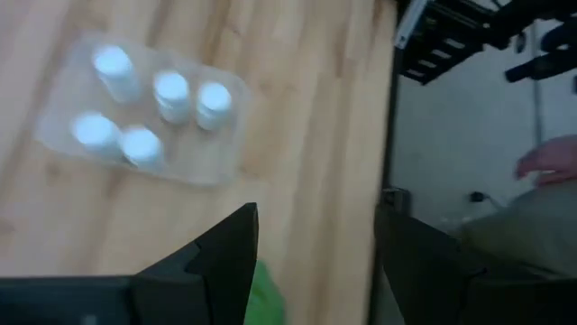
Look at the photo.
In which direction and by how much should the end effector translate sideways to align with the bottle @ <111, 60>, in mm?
left 227
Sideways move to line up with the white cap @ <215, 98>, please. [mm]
left 106
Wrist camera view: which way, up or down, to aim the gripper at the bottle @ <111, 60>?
up
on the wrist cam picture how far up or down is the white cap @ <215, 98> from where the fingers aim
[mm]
up 9
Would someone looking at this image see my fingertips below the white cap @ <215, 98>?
yes
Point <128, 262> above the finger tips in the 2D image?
no
